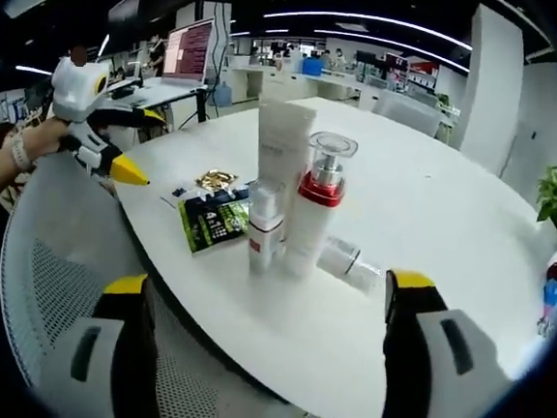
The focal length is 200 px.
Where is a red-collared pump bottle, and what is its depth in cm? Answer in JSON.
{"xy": [320, 195], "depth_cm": 15.7}
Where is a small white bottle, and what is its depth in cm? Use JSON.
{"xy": [266, 193], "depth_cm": 16.8}
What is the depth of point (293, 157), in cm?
17.3
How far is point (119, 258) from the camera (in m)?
0.22
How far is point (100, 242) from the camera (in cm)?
22.5
